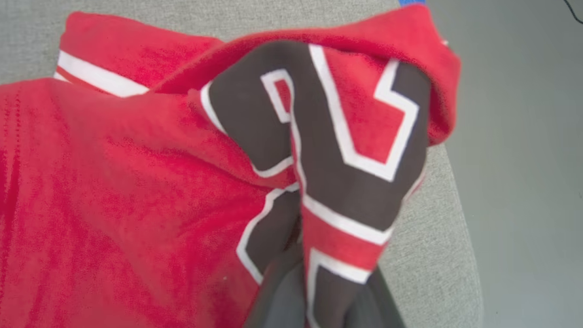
From where the picture was taken, the surface at (35, 58) is about 179 mm away.
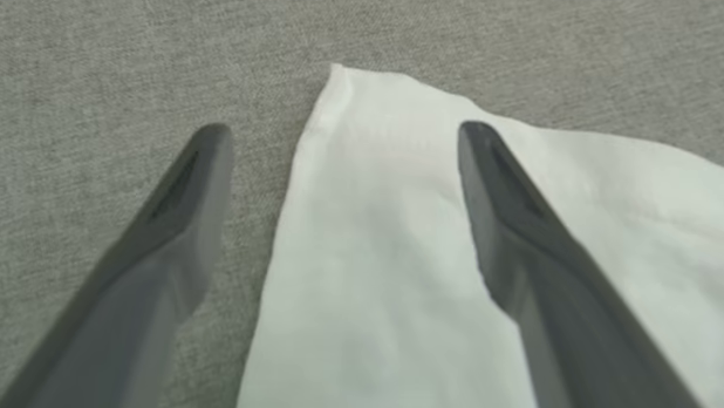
From where the picture was taken, the surface at (443, 9) is about 161 mm away.
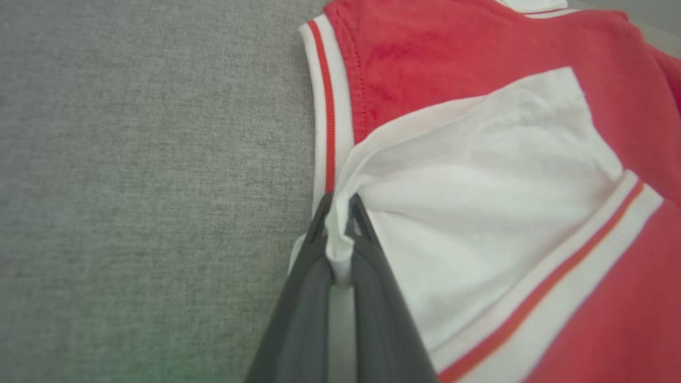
From where the picture was taken, the surface at (510, 23) is about 152 mm away.
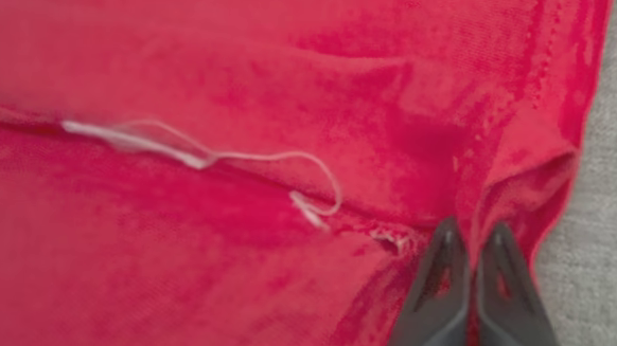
From where the picture was taken, the surface at (592, 200) is about 89 mm away.
